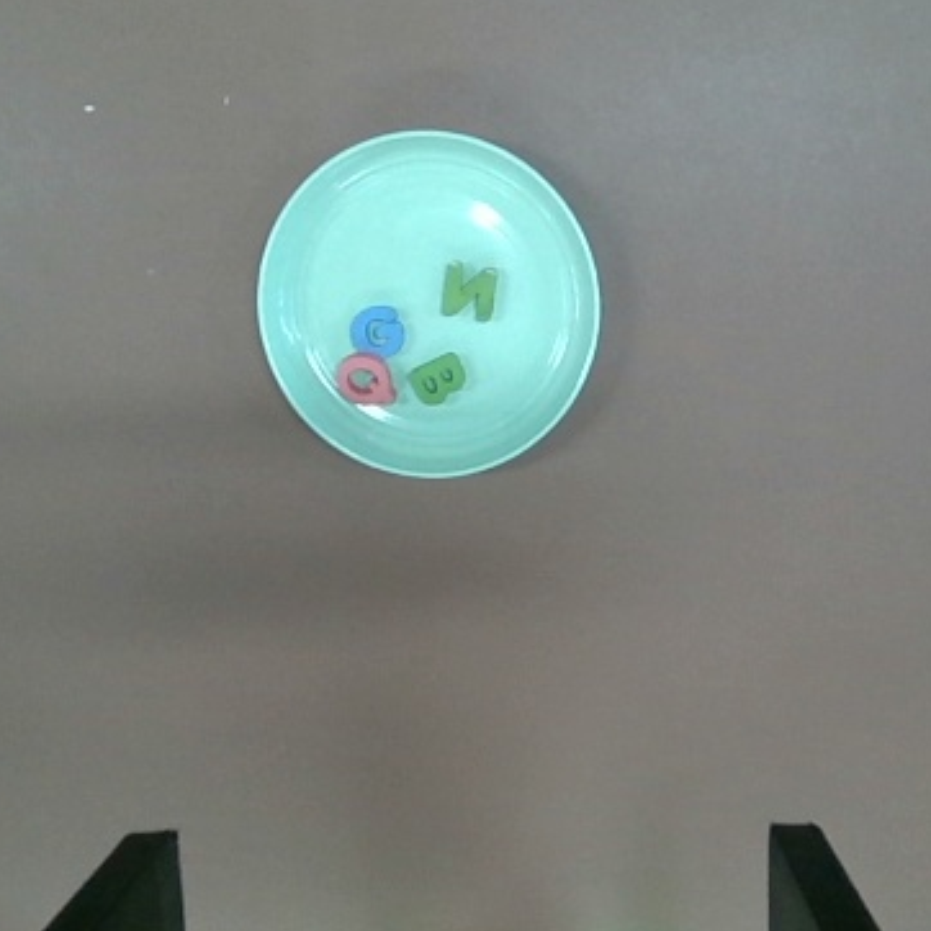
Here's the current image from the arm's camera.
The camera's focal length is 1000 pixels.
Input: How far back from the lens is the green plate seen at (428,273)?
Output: It's roughly 58.7 centimeters from the lens.
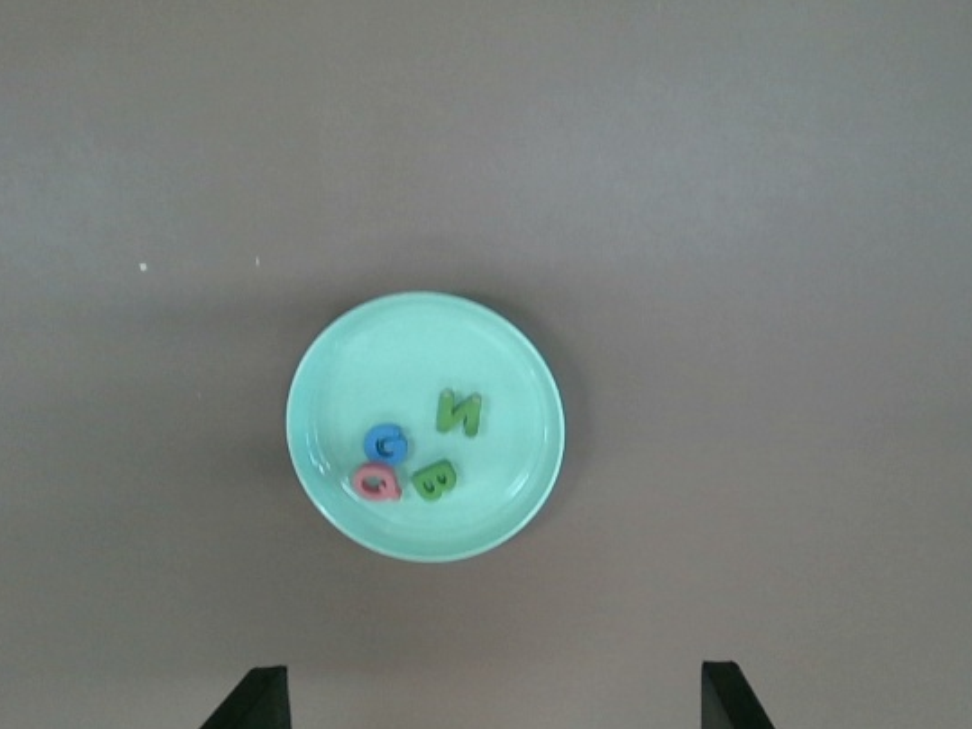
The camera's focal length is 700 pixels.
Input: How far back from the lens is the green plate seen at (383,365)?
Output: It's roughly 50.3 centimeters from the lens.
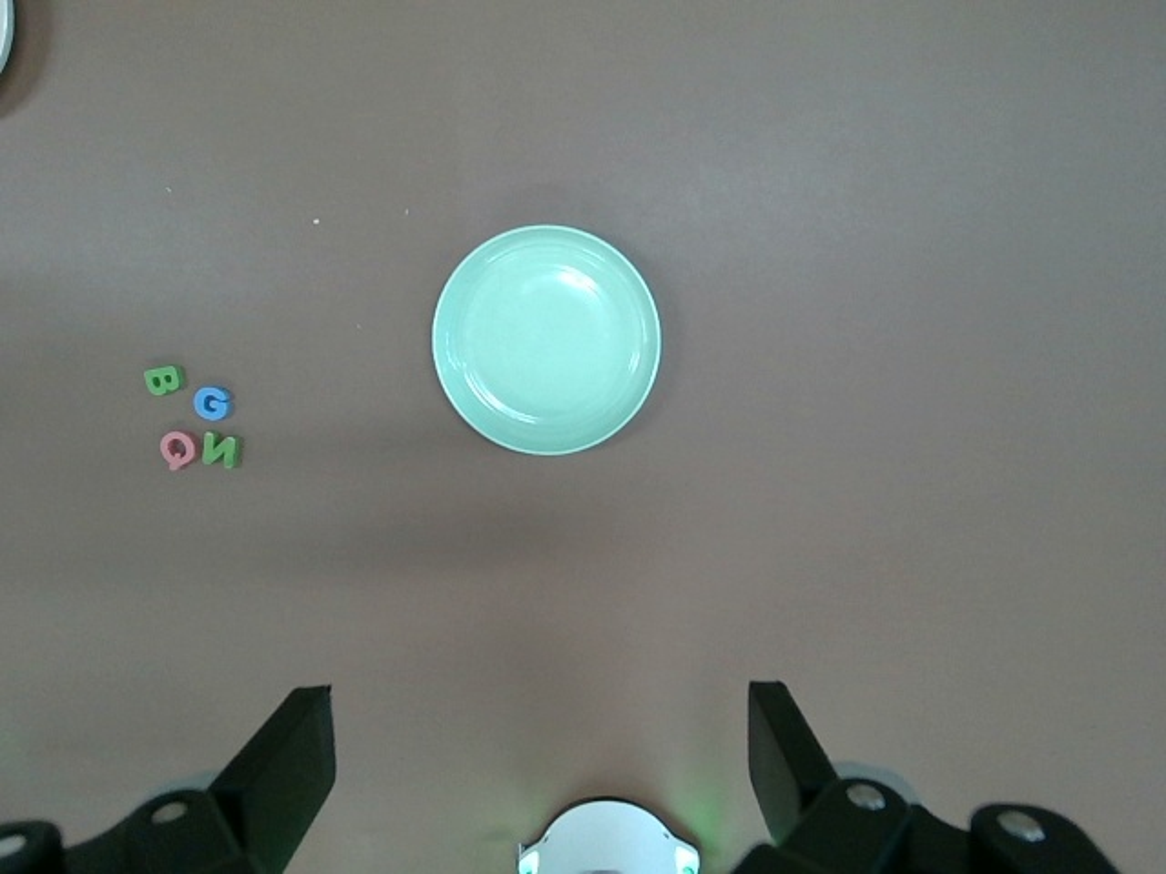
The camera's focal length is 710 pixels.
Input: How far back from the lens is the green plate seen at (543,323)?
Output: It's roughly 62.7 centimeters from the lens.
